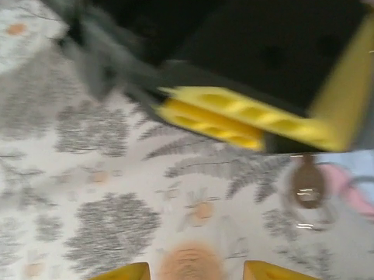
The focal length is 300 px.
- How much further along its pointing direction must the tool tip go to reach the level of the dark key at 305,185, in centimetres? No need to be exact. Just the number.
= 10
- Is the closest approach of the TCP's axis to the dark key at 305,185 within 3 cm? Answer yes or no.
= No
